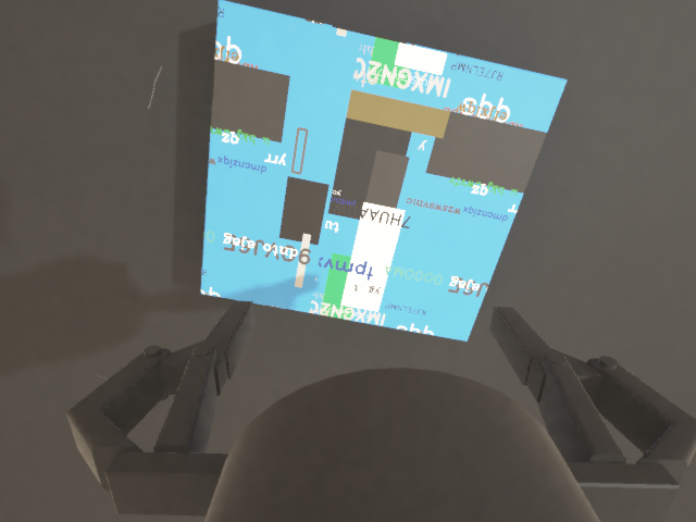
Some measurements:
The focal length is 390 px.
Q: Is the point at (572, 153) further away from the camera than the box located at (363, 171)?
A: Yes.
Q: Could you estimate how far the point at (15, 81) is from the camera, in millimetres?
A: 249 mm.
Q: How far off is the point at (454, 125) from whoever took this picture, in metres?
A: 0.217 m.
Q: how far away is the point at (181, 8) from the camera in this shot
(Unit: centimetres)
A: 23.3 cm.
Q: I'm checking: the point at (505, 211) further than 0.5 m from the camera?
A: No.
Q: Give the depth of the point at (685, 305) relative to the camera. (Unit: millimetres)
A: 307 mm.
